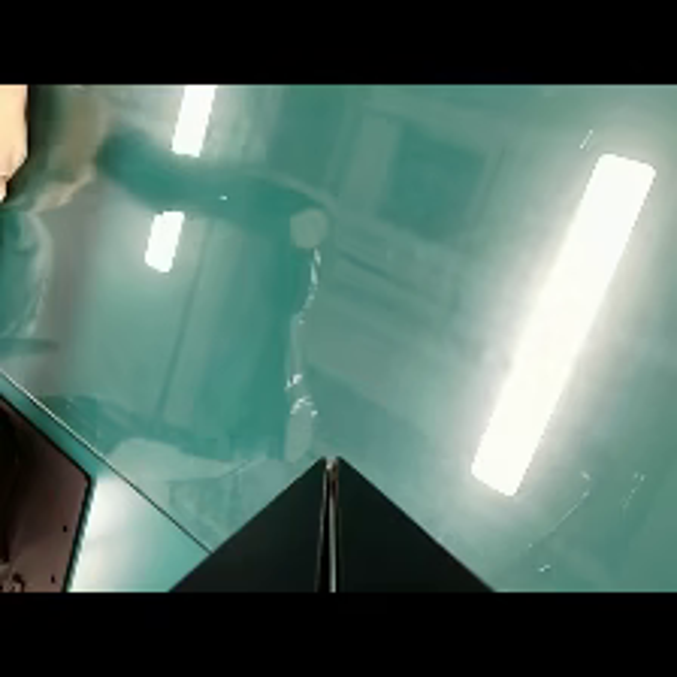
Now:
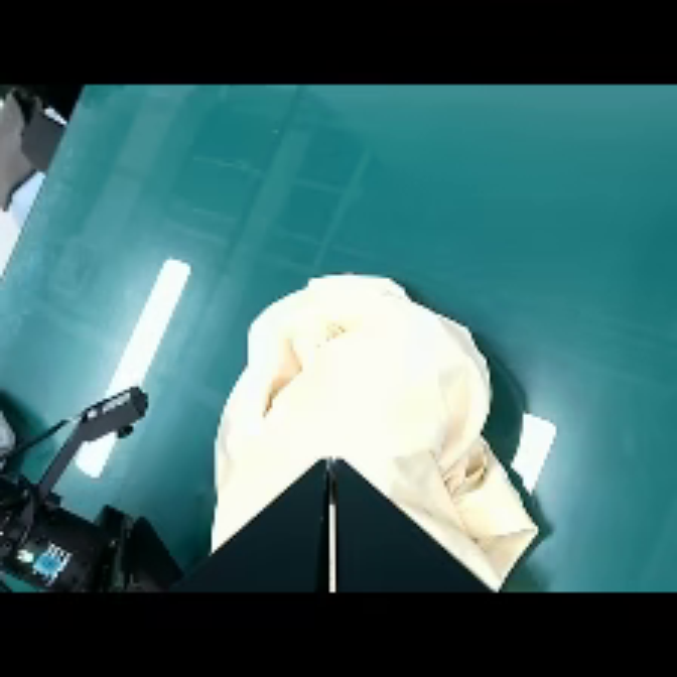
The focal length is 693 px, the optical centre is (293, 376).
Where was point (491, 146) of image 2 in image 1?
out of view
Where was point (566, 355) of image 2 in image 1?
out of view
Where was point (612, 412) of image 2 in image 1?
out of view
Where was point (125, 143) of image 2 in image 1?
out of view
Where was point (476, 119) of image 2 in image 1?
out of view
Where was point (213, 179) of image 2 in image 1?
out of view
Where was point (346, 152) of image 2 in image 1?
out of view
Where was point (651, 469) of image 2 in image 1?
out of view
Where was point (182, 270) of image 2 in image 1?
out of view
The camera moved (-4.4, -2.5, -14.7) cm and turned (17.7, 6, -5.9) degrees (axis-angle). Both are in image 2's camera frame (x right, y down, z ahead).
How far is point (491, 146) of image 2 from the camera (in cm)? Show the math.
Match in image 1: out of view, so can't triangulate
Depth ≈ 51.0 cm
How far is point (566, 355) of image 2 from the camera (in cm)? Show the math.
Match in image 1: out of view, so can't triangulate
Depth ≈ 44.6 cm
